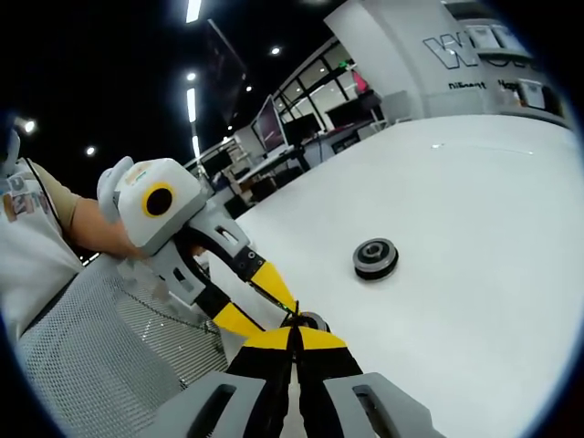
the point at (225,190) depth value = 130.3 inches
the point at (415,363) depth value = 3.2 inches
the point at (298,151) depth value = 30.1 inches
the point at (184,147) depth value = 143.2 inches
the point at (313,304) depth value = 6.8 inches
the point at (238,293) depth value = 9.8 inches
